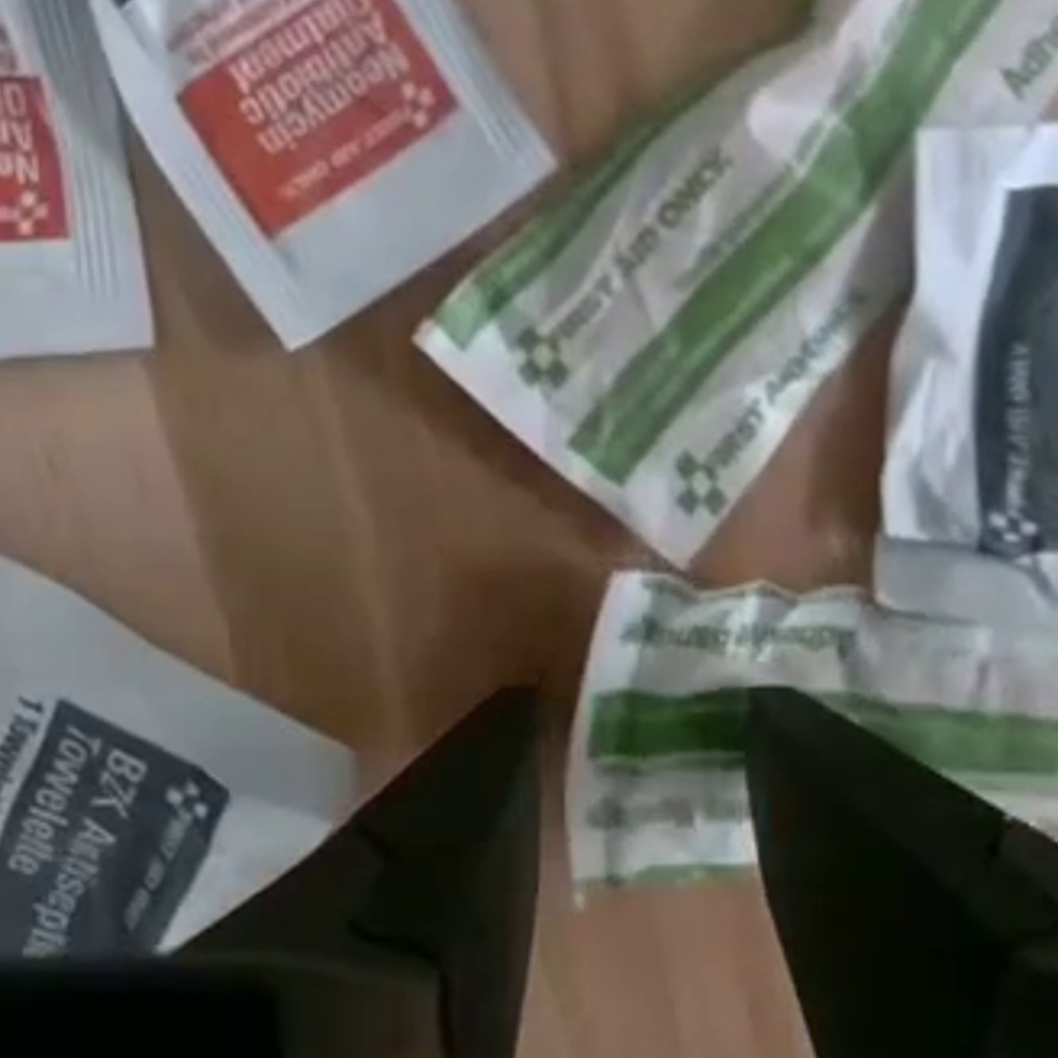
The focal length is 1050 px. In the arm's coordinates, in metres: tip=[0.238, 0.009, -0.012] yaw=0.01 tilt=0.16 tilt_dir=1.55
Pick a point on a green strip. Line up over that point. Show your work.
Green strip: at (1024, 740)
Spot straight below the gripper: (660, 711)
Offset right in the image ~ 0.040 m
Offset up in the image ~ -0.004 m
Image right, in the arm's axes = (cos(yaw), sin(yaw)) = (cos(0.01), sin(0.01)) = (1.000, 0.010)
Image up, in the arm's axes = (-sin(yaw), cos(yaw)) = (-0.010, 1.000)
Move = offset right * image right + offset up * image up = 0.040 * (1.000, 0.010) + (-0.004) * (-0.010, 1.000) = (0.040, -0.004) m
Goal = tip + move = (0.238, 0.009) + (0.040, -0.004) = (0.278, 0.005) m
Length of the move = sqrt(0.040**2 + (-0.004)**2) = 0.040 m
Lined up already (within 0.02 m)? 0.040 >= 0.02, so no
